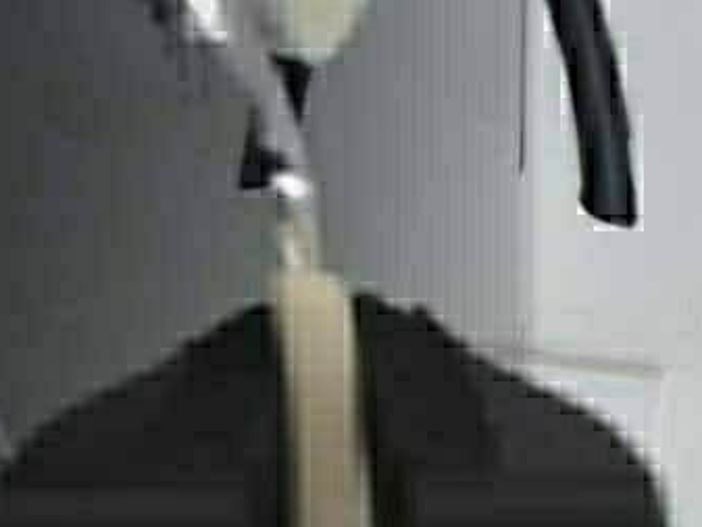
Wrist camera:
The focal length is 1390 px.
> how far apart the spot at (680,353) and the spot at (678,246)
(Unit: cm)
8.0 cm
> how far apart the spot at (598,378) and the spot at (684,96)
(Unit: cm)
21.6 cm
> Does the spot at (682,484) or the spot at (684,96) sit farther from the camera?
the spot at (682,484)
> Let me know the depth of the spot at (680,353). (Unit: cm)
89.9 cm
